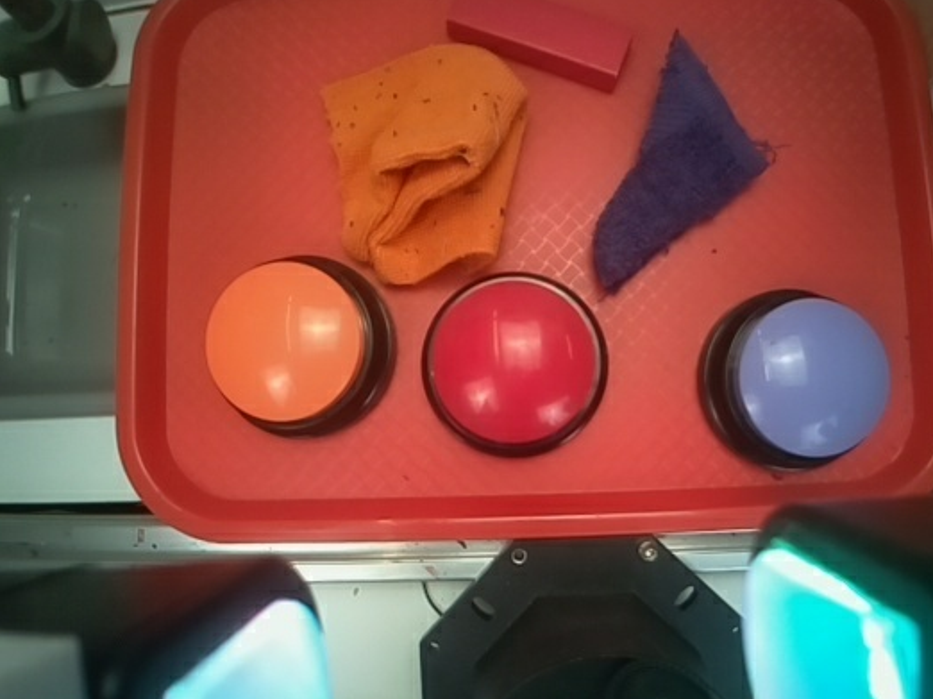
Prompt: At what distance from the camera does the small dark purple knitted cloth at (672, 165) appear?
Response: Looks like 313 mm.

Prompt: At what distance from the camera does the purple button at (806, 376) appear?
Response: Looks like 269 mm.

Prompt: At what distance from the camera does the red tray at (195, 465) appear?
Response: Looks like 304 mm.

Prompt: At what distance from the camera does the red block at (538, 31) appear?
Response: Looks like 308 mm.

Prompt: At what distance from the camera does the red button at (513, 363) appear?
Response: Looks like 276 mm.

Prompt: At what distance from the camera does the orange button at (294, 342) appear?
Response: Looks like 270 mm.

